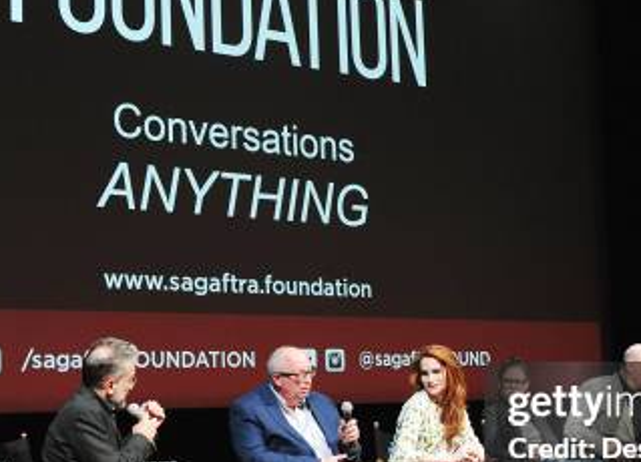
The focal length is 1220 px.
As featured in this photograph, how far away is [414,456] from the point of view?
4784 mm

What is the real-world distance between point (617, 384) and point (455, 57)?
1.87m

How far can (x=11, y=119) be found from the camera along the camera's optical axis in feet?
15.9

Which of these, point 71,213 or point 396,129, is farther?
point 396,129

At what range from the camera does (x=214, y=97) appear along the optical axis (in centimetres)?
535

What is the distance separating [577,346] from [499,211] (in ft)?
2.79

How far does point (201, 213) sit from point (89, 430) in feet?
4.64

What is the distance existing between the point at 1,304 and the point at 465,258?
2.37 meters

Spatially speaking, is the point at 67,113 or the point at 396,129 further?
the point at 396,129

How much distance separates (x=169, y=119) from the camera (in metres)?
5.20

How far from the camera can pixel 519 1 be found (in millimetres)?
6518

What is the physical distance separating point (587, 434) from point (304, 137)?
1.83 metres

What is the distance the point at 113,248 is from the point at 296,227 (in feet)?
2.92

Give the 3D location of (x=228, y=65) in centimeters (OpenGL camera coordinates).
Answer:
(-40, 73, -541)

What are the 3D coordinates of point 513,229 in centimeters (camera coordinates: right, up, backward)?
(99, 1, -626)

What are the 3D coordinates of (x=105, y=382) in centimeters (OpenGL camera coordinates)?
(-73, -52, -418)

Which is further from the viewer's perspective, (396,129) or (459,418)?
(396,129)

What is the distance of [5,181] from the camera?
4790 millimetres

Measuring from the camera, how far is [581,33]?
6.77 meters

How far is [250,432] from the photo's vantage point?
179 inches

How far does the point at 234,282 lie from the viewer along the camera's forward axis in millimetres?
5286
